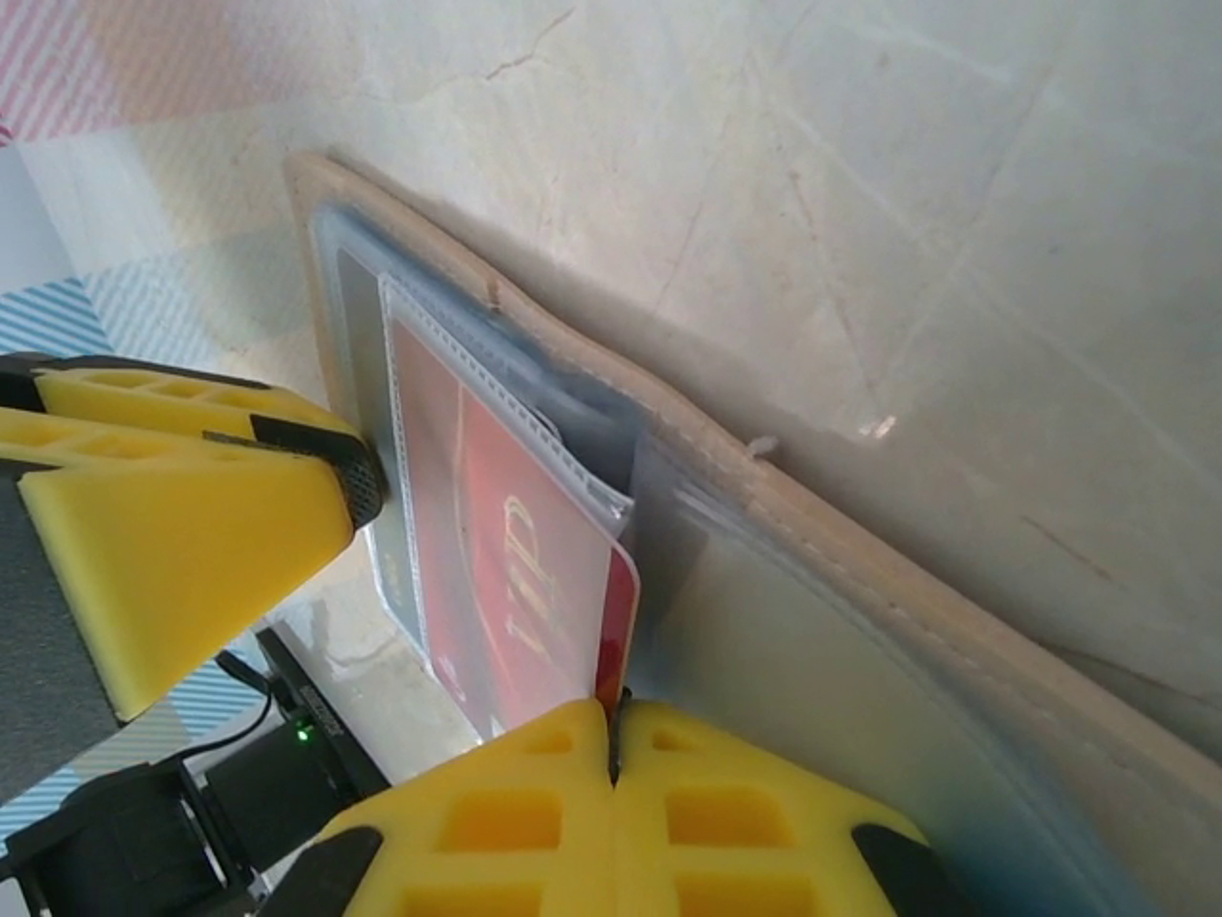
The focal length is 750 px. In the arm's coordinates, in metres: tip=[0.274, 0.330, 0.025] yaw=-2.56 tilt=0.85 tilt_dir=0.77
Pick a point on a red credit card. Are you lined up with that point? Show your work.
Red credit card: pixel (527, 587)
Where the gripper would land if lowered straight down: (661, 706)
Offset right in the picture ≈ -0.018 m
Offset up in the picture ≈ 0.012 m
Picture right, in the arm's axes = (cos(yaw), sin(yaw)) = (cos(-2.56), sin(-2.56)) = (-0.836, -0.549)
Picture up, in the arm's axes = (-sin(yaw), cos(yaw)) = (0.549, -0.836)
Move = offset right * picture right + offset up * picture up = -0.018 * (-0.836, -0.549) + 0.012 * (0.549, -0.836) = (0.022, 0.000) m
Goal = tip + move = (0.274, 0.330) + (0.022, 0.000) = (0.296, 0.330) m
Distance to move = sqrt(0.022^2 + 0.000^2) = 0.022 m
Lined up (within 0.02 m)? 0.022 >= 0.02, so no
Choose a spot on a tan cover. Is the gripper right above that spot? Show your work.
Tan cover: pixel (1148, 791)
Where the gripper would land if lowered straight down: (661, 706)
Offset right in the picture ≈ 0.045 m
Offset up in the picture ≈ 0.029 m (measured parallel to the ground, though from here the point appears below the landing spot)
Picture right, in the arm's axes = (cos(yaw), sin(yaw)) = (cos(-2.56), sin(-2.56)) = (-0.836, -0.549)
Picture up, in the arm's axes = (-sin(yaw), cos(yaw)) = (0.549, -0.836)
Move = offset right * picture right + offset up * picture up = 0.045 * (-0.836, -0.549) + 0.029 * (0.549, -0.836) = (-0.022, -0.049) m
Goal = tip + move = (0.274, 0.330) + (-0.022, -0.049) = (0.252, 0.281) m
Distance to move = sqrt((-0.022)^2 + (-0.049)^2) = 0.054 m
Lined up (within 0.02 m)? 0.054 >= 0.02, so no
